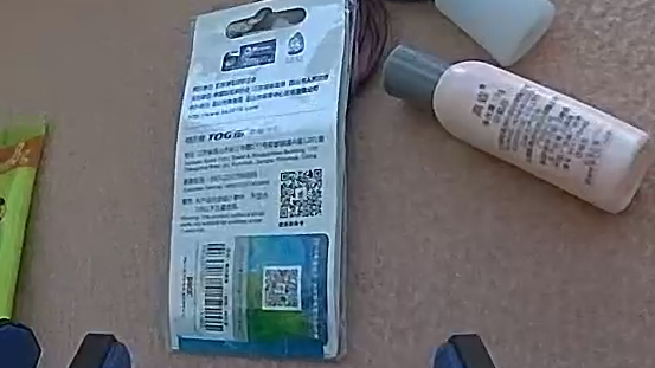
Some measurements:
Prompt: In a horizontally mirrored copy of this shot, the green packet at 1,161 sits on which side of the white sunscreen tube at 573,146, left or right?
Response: right

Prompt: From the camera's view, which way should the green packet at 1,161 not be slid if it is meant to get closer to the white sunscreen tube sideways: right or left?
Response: left

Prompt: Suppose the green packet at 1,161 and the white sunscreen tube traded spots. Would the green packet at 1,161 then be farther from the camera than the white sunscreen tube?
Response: no

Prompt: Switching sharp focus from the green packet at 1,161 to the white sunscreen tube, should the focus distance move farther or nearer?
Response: nearer

